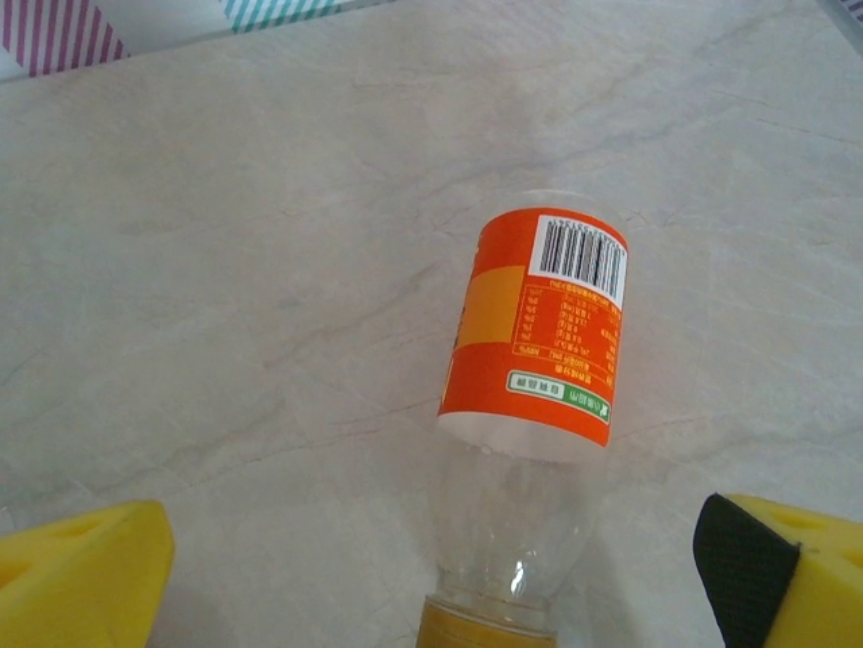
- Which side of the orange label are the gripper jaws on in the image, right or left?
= left
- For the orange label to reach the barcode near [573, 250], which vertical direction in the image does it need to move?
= up
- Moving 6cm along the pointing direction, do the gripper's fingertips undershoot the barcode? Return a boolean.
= true
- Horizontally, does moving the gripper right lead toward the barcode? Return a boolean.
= true
